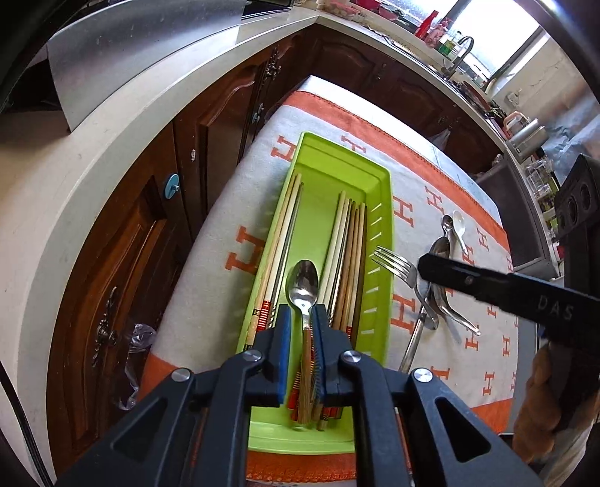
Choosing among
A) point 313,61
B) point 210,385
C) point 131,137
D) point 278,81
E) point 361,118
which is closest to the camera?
point 210,385

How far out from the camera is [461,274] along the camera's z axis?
0.110 metres

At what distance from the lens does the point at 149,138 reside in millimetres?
144

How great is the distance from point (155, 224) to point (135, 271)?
0.247 feet

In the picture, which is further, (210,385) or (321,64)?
(321,64)

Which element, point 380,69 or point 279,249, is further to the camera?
point 380,69

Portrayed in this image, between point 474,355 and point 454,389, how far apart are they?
0.246ft

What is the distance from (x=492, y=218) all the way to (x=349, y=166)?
19.77 inches

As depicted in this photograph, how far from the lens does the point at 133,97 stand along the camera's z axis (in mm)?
118

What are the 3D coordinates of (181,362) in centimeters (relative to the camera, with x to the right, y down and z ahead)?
(-9.5, 8.8, 15.6)

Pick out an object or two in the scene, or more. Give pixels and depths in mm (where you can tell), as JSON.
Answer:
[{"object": "lime green tray", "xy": [379, 180], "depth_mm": 267}, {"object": "fork", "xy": [398, 262]}, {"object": "pale countertop", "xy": [56, 194]}, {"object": "steel spoon", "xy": [303, 281], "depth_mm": 203}]

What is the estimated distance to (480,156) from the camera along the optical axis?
835mm

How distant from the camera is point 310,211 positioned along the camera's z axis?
0.248 meters

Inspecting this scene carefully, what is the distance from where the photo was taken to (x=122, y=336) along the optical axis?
238 millimetres

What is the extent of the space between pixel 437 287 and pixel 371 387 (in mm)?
257

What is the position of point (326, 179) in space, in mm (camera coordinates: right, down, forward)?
(34, -93, 274)

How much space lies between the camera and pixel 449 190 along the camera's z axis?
15.59 inches

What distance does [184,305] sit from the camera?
17.5 cm
